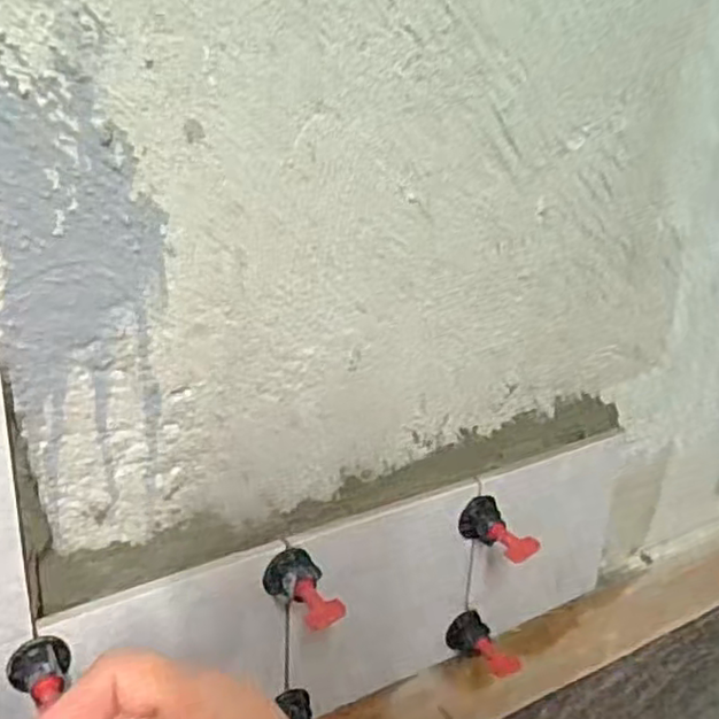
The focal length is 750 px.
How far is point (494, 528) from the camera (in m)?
0.489
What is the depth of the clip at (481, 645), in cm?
54.0
